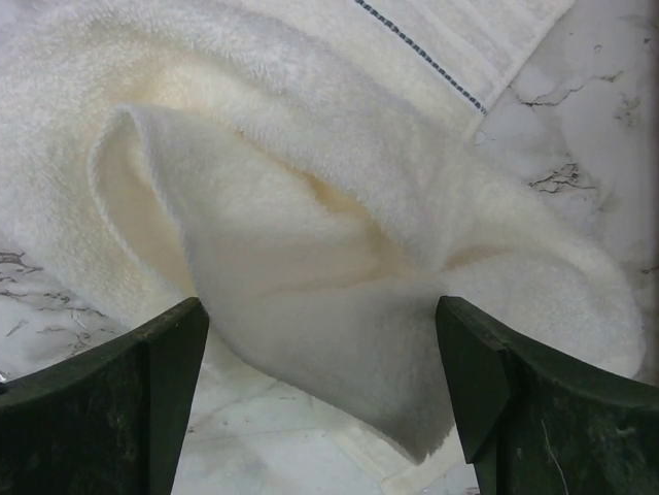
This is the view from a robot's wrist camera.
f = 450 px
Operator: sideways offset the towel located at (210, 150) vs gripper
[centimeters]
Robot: Left 3.3 cm.
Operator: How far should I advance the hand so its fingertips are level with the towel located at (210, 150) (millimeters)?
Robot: Approx. 30 mm.
